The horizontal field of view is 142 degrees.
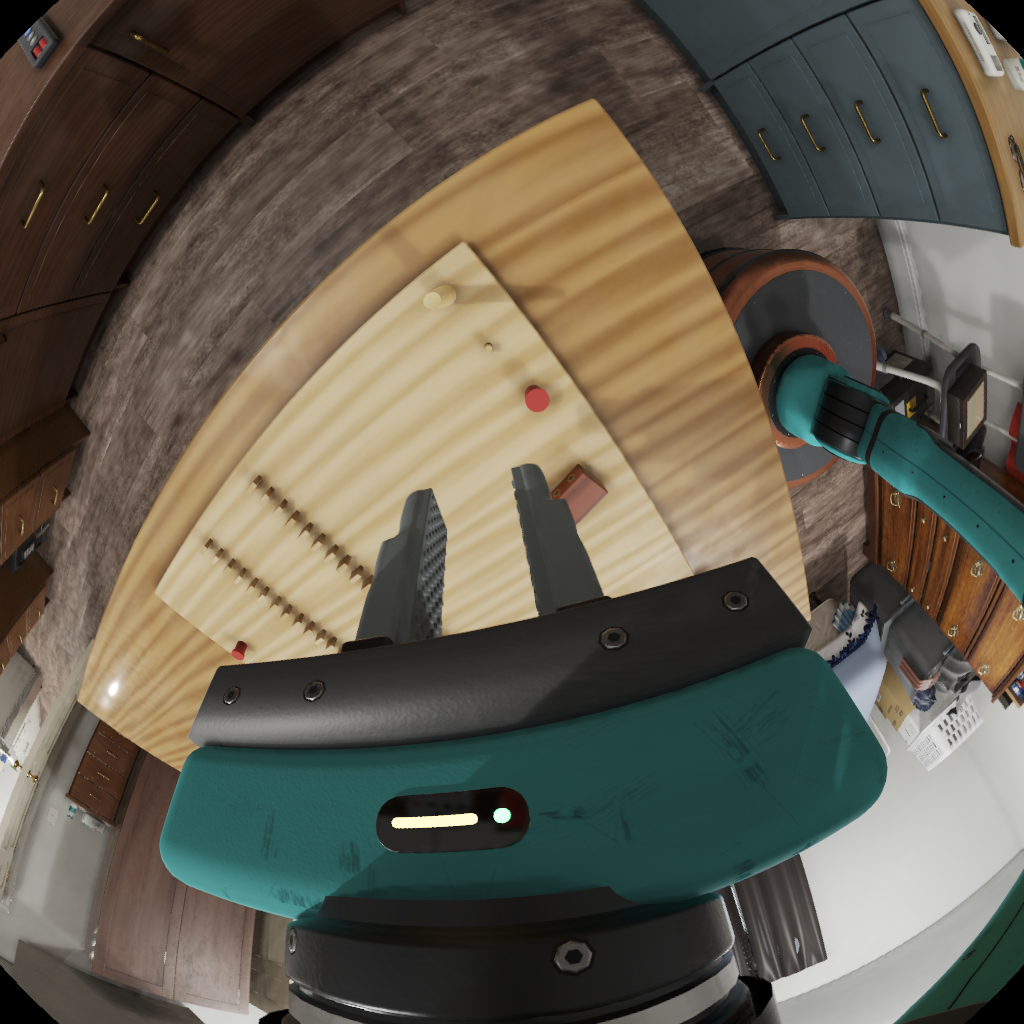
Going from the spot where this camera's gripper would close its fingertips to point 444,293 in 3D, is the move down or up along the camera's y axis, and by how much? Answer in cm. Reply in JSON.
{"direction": "up", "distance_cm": 9.1}

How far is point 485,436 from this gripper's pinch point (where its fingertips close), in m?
0.13

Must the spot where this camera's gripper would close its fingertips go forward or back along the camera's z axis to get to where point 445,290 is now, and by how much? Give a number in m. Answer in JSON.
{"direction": "forward", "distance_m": 0.021}

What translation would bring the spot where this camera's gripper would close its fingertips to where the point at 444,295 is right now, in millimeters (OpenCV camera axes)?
(-16, -88, 6)

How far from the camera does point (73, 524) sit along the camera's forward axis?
114.6cm

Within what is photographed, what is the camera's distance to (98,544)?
1219 millimetres

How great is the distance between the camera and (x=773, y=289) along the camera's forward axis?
0.62 metres

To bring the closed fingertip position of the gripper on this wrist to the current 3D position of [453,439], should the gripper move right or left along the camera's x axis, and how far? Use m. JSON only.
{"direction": "left", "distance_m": 0.026}

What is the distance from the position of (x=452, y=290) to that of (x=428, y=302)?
7.2cm

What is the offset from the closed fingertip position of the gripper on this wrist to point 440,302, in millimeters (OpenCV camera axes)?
(-15, -77, -8)

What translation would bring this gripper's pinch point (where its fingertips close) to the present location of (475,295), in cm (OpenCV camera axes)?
(-0.9, -12.5, 7.0)

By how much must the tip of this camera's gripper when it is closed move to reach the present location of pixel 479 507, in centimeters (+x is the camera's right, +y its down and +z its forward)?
(-1.1, 0.1, 14.7)

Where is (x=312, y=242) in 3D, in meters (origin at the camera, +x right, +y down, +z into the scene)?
(-0.533, -0.720, 0.847)

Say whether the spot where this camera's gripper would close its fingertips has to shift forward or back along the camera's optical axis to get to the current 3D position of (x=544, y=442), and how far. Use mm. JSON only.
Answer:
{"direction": "forward", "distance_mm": 125}

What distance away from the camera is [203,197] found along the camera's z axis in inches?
27.32

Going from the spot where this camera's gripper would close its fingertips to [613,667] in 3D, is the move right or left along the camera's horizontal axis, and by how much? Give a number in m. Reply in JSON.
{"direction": "right", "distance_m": 0.027}

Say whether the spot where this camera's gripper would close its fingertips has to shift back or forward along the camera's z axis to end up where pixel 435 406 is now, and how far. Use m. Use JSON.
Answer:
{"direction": "forward", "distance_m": 0.104}

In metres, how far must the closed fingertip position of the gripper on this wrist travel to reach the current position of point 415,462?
0.14
